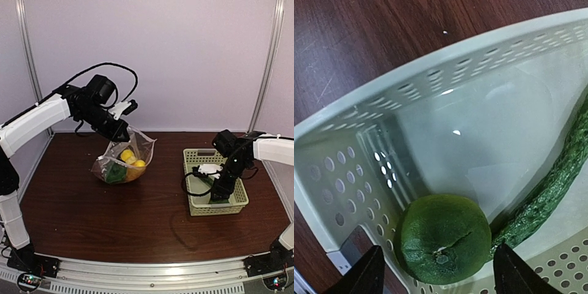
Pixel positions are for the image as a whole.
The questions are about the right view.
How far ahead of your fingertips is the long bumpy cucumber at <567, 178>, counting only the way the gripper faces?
5.8 centimeters

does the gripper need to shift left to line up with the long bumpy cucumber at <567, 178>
no

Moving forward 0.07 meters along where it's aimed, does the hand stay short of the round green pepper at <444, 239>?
no

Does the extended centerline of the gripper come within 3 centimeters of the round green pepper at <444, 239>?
yes

